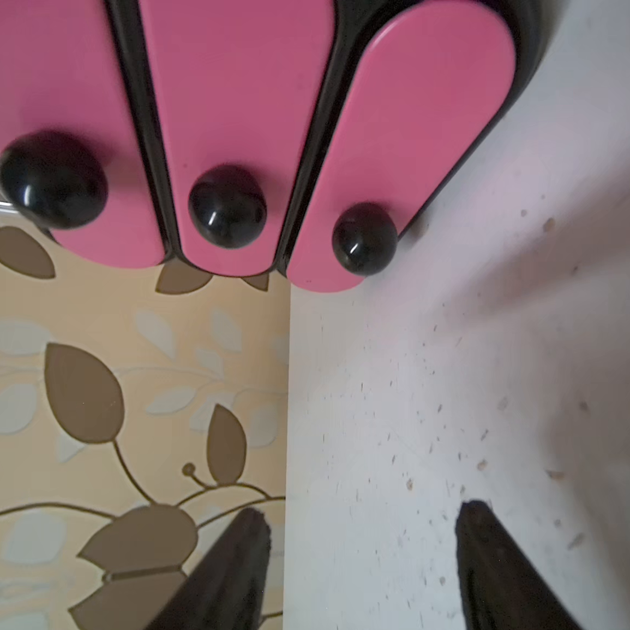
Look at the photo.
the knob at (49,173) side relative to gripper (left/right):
left
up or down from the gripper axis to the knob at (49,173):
up
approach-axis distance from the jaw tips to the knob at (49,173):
66 millimeters
